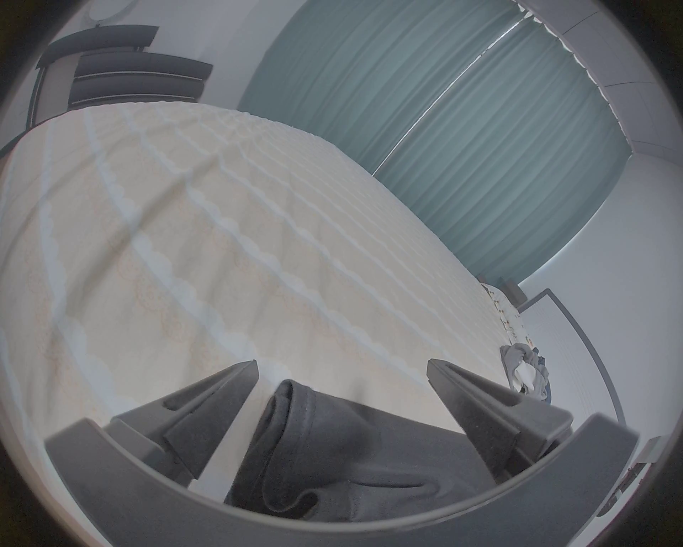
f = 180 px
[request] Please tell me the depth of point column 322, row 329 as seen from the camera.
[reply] It's about 15.8 centimeters away.
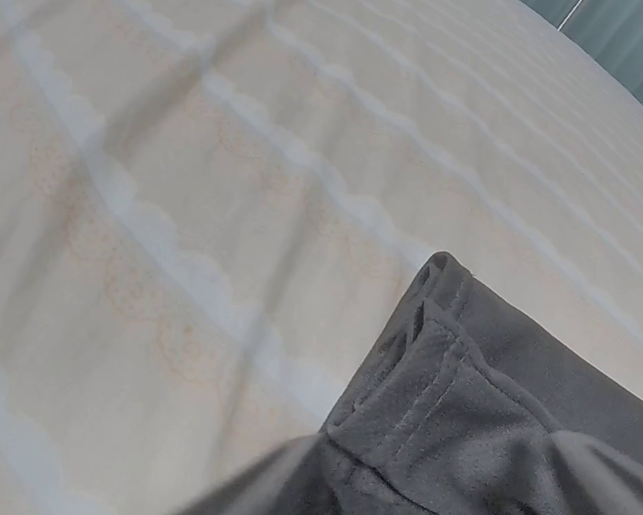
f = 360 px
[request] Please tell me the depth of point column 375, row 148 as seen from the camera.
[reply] It's about 19.3 centimeters away.
